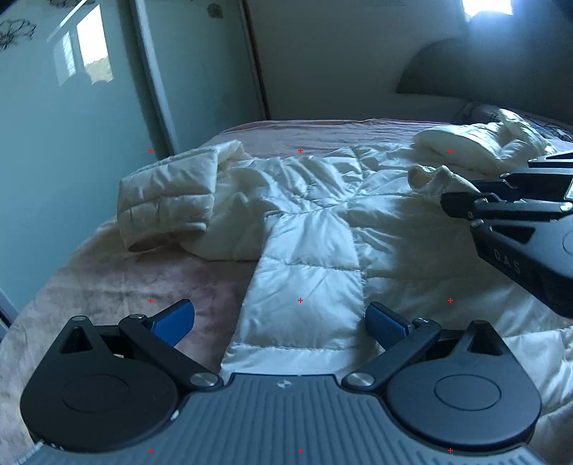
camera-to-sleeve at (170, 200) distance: 0.235m
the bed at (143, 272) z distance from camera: 0.227m
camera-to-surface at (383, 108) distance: 1.197m
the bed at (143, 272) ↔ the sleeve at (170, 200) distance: 0.073m
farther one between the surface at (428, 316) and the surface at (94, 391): the surface at (428, 316)
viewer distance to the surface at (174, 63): 0.724m
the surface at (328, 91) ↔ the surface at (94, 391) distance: 1.475m
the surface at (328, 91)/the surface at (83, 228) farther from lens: the surface at (328, 91)
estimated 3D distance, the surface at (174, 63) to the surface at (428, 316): 0.999m
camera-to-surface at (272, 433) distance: 0.044m
